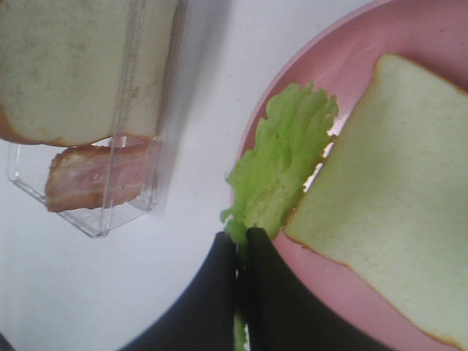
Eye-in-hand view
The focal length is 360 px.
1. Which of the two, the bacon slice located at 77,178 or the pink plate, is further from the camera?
bacon slice
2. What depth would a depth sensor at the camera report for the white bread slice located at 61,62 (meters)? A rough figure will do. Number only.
0.19
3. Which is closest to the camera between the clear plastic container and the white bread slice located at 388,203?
white bread slice
